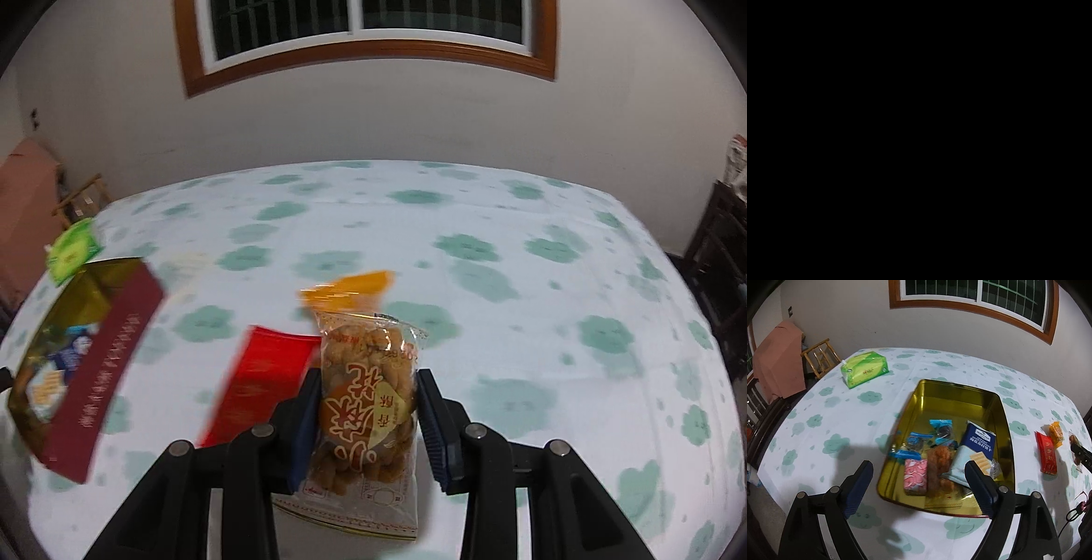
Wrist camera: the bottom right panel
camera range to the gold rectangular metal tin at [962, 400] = 28.6 cm
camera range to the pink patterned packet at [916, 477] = 16.7 cm
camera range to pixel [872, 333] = 105.0 cm
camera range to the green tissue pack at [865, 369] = 33.3 cm
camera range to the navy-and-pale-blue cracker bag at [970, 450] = 17.0 cm
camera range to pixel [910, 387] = 33.6 cm
